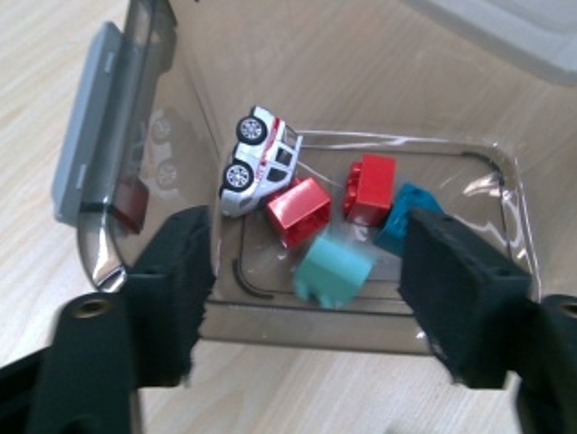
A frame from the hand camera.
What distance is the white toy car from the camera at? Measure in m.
0.218

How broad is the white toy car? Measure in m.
0.035

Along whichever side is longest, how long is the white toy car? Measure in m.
0.057

